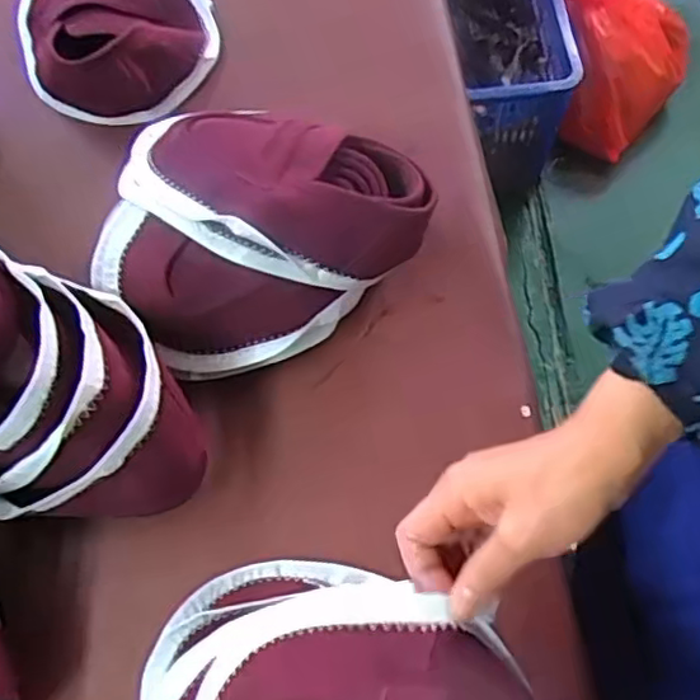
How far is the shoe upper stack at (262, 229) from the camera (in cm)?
58.6
